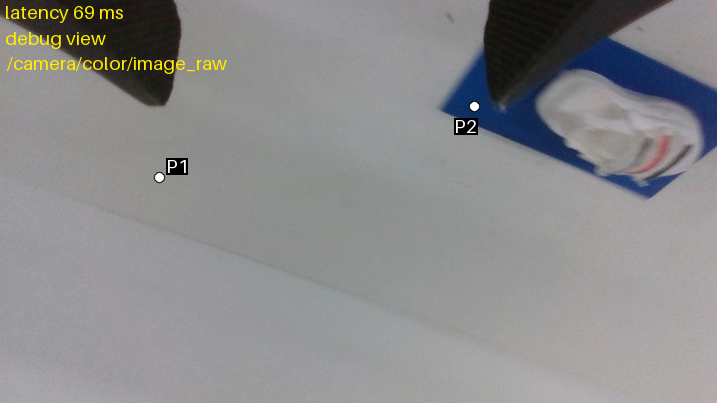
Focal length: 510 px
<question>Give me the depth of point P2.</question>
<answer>386 mm</answer>
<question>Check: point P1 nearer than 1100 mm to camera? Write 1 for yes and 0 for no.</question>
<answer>1</answer>
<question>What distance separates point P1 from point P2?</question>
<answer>312 mm</answer>
